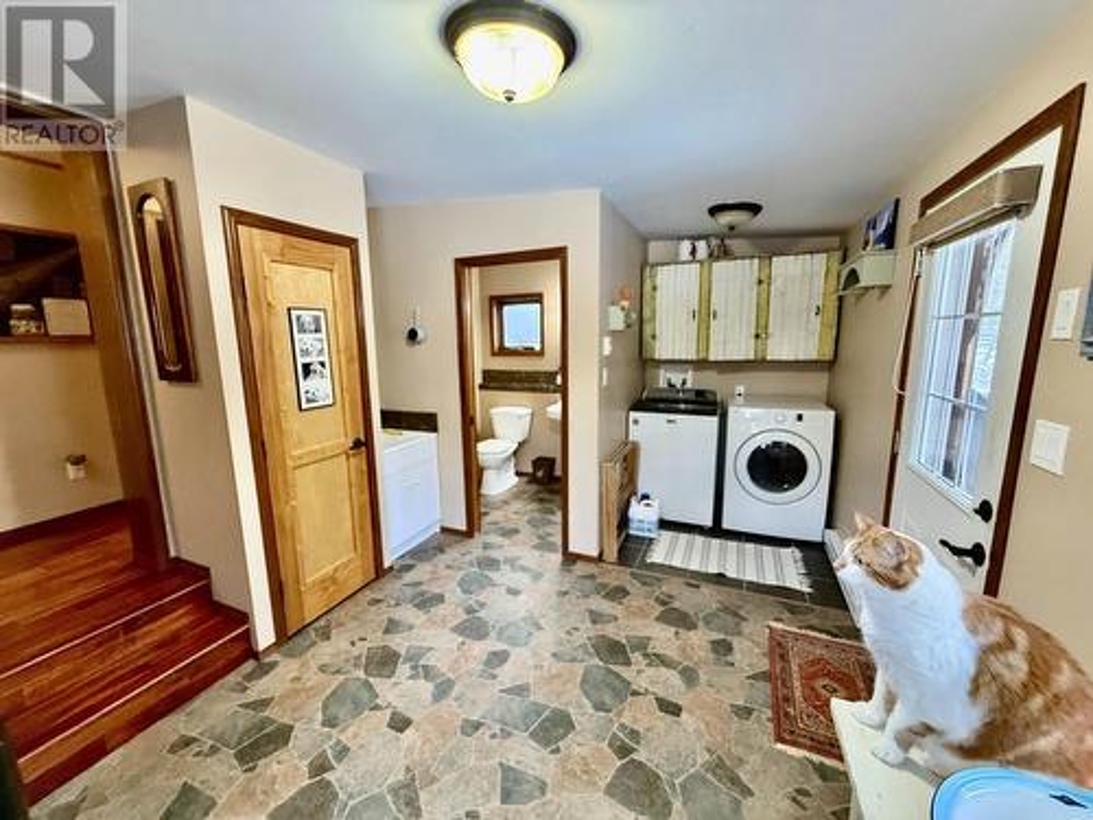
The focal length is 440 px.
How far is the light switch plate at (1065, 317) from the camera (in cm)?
117.6
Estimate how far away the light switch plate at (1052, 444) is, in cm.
120.2
